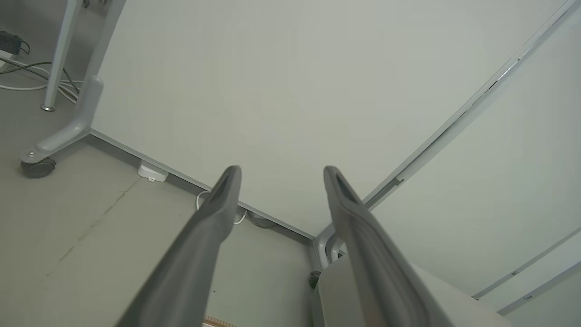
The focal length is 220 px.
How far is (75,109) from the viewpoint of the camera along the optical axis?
2.103 ft

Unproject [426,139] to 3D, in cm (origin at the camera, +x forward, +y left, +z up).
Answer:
(78.3, -48.5, 6.2)

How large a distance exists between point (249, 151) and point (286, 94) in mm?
228

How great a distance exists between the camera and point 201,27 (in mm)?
576

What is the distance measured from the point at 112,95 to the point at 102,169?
0.773 feet

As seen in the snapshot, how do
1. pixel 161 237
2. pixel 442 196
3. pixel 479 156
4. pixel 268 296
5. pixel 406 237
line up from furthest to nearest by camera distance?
pixel 406 237 > pixel 442 196 > pixel 479 156 > pixel 268 296 > pixel 161 237

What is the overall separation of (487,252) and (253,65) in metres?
1.425

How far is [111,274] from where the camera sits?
0.496 m

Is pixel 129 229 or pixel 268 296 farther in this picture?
pixel 268 296

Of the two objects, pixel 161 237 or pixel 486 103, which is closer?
pixel 161 237

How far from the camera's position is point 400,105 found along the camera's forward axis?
715mm

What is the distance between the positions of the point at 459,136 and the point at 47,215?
123.4 centimetres

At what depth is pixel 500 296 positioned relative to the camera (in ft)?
3.761

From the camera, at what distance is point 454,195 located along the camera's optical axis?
0.907 metres

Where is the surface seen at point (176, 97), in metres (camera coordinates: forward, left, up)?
(0.657, 0.337, 0.175)

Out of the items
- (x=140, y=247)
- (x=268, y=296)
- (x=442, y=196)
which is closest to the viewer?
(x=140, y=247)

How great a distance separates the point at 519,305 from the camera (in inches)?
41.49

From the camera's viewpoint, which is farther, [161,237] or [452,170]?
[452,170]

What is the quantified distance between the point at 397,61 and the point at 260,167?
546mm

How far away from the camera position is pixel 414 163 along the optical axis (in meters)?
0.835

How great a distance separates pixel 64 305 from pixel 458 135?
116.7cm

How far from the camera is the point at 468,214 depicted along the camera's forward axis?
963 millimetres

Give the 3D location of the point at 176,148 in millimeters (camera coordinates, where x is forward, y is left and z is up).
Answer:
(733, 376, 26)
